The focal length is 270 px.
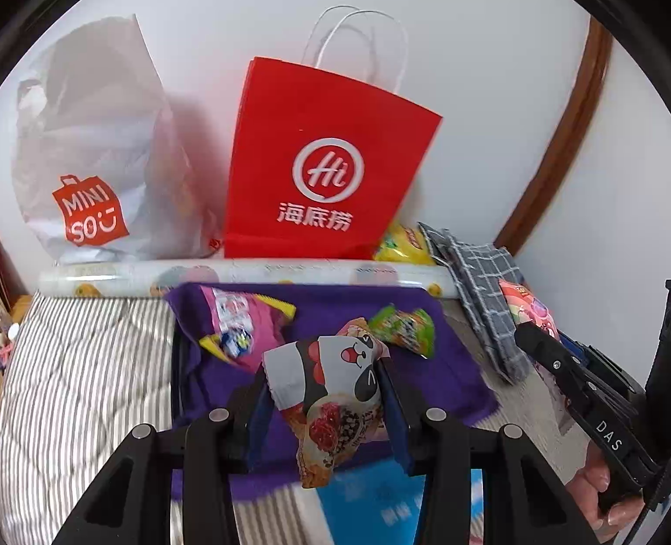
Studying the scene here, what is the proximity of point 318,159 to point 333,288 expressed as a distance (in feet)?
0.52

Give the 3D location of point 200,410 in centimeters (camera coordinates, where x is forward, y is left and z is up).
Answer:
(18.0, 11.2, -11.2)

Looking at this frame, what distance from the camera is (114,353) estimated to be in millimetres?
197

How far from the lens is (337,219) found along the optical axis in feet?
1.14

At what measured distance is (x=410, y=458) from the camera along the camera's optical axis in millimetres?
58

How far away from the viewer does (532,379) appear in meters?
0.36

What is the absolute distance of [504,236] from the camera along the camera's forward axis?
0.64m

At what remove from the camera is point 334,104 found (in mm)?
246

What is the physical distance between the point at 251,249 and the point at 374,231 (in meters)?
0.17

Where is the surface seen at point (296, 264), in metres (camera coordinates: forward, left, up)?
(0.324, 0.048, 0.010)

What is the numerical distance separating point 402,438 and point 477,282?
39.6 cm

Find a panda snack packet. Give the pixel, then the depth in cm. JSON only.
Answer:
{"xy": [331, 385], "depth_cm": 9.0}

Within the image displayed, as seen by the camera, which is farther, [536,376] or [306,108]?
[536,376]

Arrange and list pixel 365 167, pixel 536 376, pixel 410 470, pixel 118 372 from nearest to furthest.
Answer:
1. pixel 410 470
2. pixel 118 372
3. pixel 365 167
4. pixel 536 376

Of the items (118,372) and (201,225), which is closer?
(118,372)

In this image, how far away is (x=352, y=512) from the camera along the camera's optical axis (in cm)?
12.2

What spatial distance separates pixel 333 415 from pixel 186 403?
0.531 ft

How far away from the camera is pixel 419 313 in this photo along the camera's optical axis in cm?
31.2
